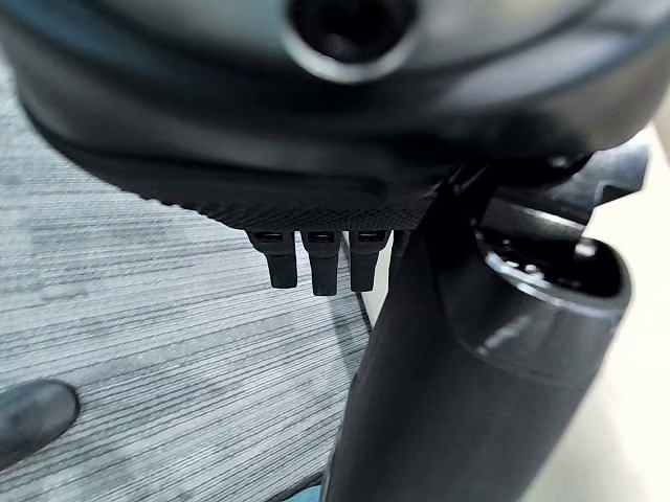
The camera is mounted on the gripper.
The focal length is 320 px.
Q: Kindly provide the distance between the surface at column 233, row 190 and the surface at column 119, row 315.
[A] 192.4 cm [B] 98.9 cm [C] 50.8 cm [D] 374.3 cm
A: [C]
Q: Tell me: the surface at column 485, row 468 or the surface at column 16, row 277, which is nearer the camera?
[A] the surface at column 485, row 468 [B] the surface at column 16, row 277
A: [A]
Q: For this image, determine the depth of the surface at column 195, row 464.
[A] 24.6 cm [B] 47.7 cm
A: [B]
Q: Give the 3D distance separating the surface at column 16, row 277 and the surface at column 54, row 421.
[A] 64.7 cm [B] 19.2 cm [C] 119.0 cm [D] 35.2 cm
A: [B]
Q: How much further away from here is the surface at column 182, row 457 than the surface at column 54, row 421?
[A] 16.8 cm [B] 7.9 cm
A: [B]
